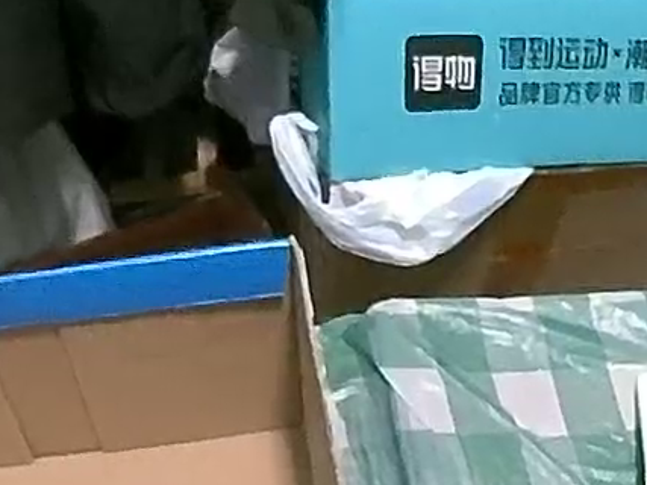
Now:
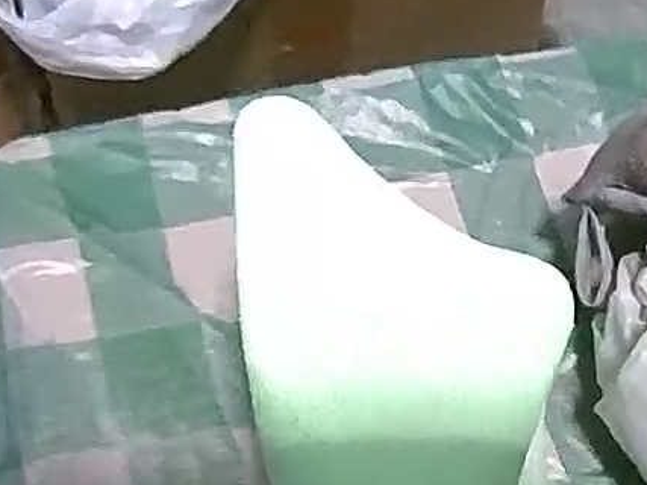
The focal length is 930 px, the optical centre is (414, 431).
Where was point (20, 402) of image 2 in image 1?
[412, 462]
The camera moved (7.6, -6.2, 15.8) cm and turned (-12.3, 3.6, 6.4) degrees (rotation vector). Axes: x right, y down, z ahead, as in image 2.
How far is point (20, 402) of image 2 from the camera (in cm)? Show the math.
Match in image 1: (412, 462)
Lens distortion: too large to triangulate
Estimated depth ≈ 23.4 cm
